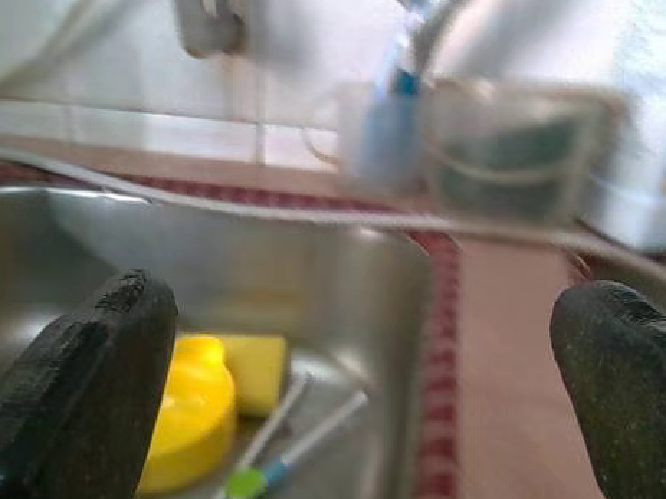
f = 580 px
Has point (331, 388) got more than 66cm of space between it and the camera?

No.

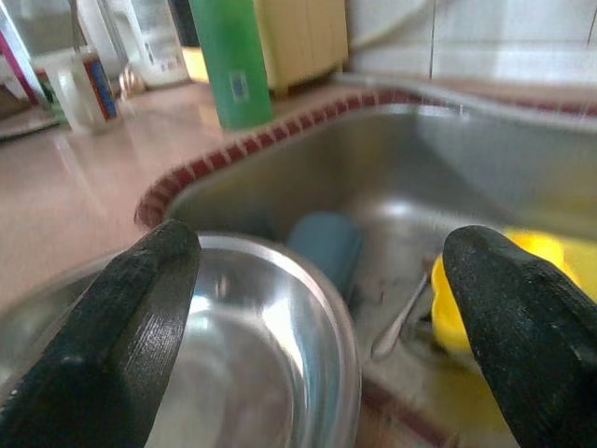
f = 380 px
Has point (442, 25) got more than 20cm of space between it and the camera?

Yes.

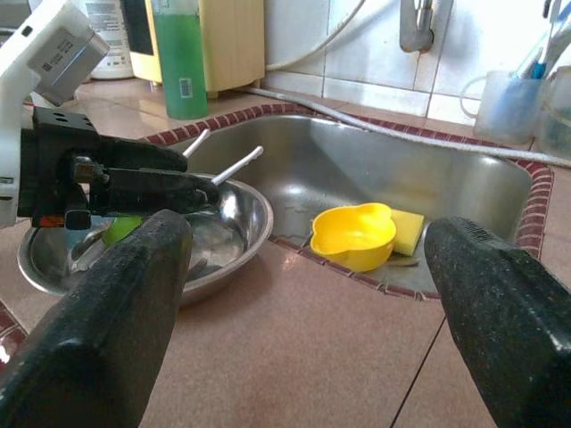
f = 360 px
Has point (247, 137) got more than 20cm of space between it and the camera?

Yes.

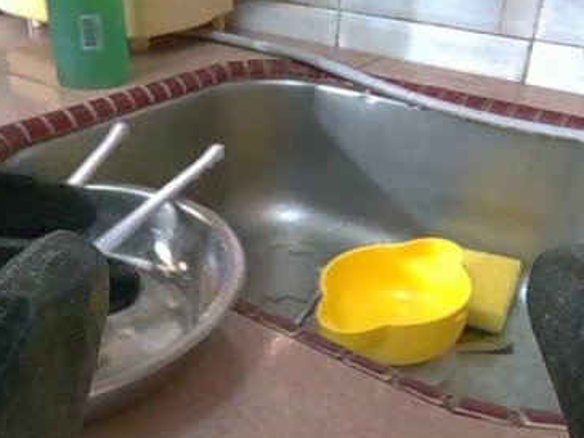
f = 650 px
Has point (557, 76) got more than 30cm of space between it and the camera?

Yes.

